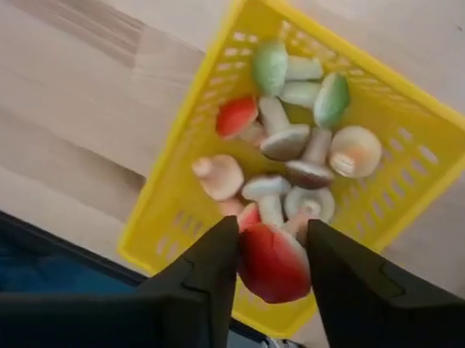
<question>Using a camera frame where z increases straight out from the lens, is the z value of the small red-capped mushroom at (273, 269) larger than that of the tan toy mushroom at (217, 169)?</question>
<answer>No</answer>
<question>If the image centre were the origin and the x-axis pointed left, would the yellow basket at (432, 139)'s x value be negative or positive?</question>
<answer>Negative</answer>
<question>Imagine arms parked at each side of the frame. Which arm, right or left, would need to stretch less to reach the yellow basket at (432, 139)?</question>
<answer>Right</answer>
